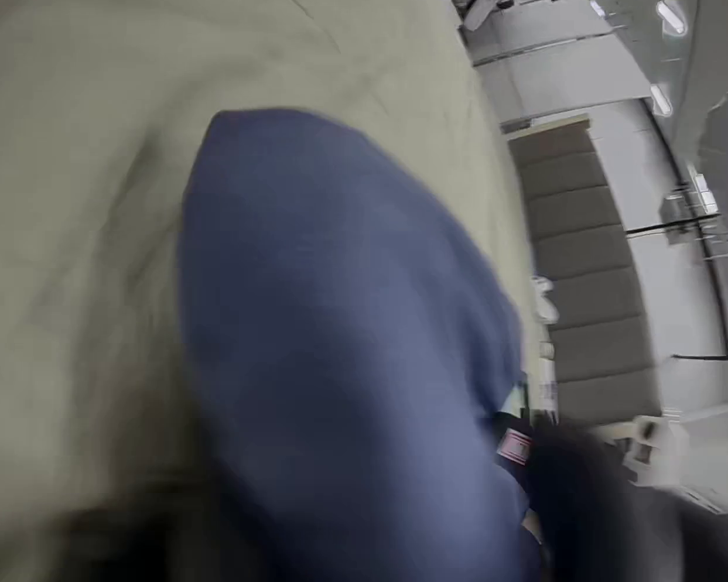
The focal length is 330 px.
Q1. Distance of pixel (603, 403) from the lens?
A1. Approximately 30.4 inches.

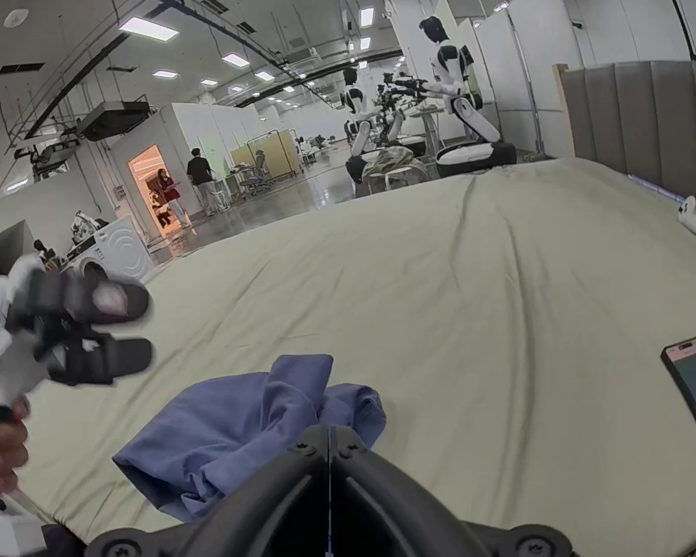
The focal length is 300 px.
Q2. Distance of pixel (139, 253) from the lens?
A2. Approximately 101.7 inches.

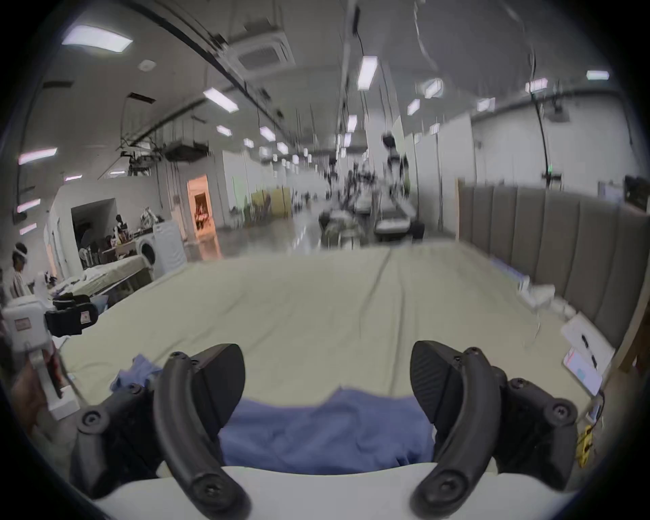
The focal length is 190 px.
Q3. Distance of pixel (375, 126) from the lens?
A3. Approximately 197.9 inches.

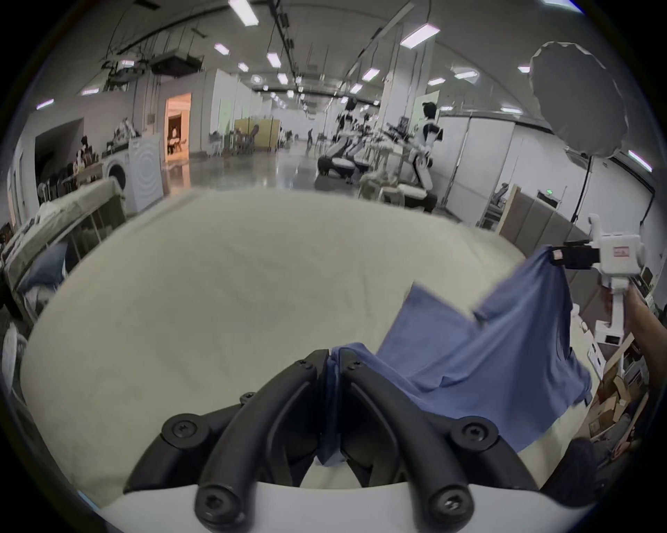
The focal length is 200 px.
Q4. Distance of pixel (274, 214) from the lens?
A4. Approximately 24.4 inches.

